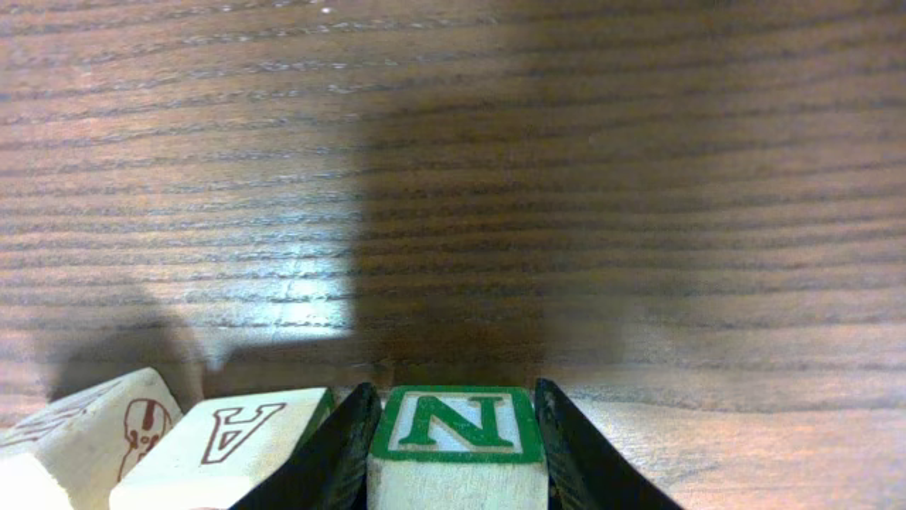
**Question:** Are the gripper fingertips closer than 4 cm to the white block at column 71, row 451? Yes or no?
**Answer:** No

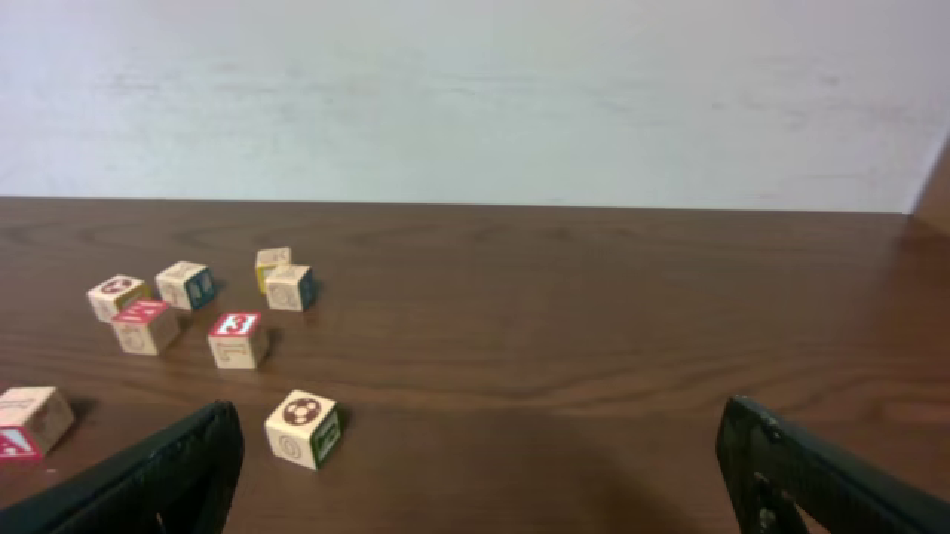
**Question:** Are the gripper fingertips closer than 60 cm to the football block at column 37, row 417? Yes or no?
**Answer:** Yes

